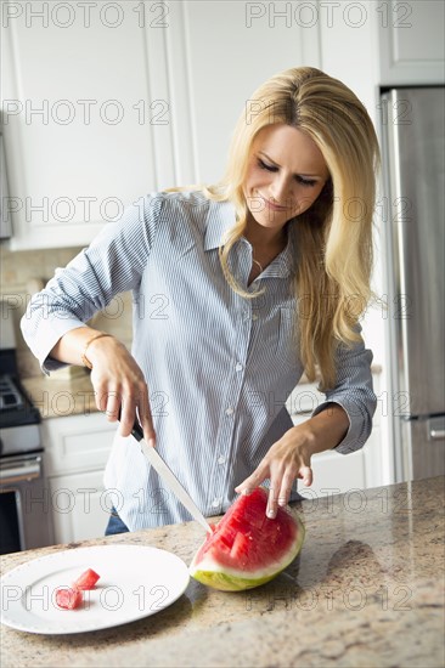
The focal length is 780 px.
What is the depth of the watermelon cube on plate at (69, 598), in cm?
118.2
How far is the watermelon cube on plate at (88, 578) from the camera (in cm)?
123.9
